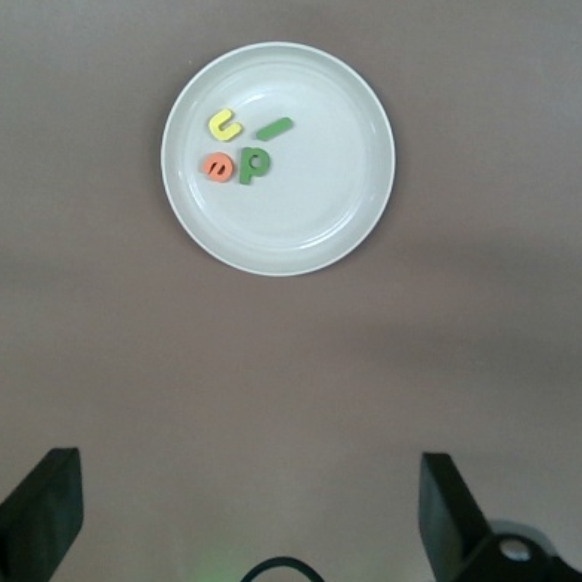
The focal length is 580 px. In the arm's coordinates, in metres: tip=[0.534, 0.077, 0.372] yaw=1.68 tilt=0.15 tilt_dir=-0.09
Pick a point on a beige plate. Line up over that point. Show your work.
Beige plate: pixel (313, 225)
Spot straight below the gripper: (289, 215)
Gap right in the picture ≈ 0.021 m
Gap up in the picture ≈ -0.009 m
Picture right, in the arm's axes = (cos(yaw), sin(yaw)) = (cos(1.68), sin(1.68)) = (-0.109, 0.994)
Picture up, in the arm's axes = (-sin(yaw), cos(yaw)) = (-0.994, -0.109)
Move = gap right * picture right + gap up * picture up = 0.021 * (-0.109, 0.994) + (-0.009) * (-0.994, -0.109) = (0.007, 0.022) m
Target = tip + move = (0.534, 0.077) + (0.007, 0.022) = (0.541, 0.099) m
Length of the move = sqrt(0.007^2 + 0.022^2) = 0.023 m
Lined up before the move (within 0.02 m)? 0.023 >= 0.02, so no
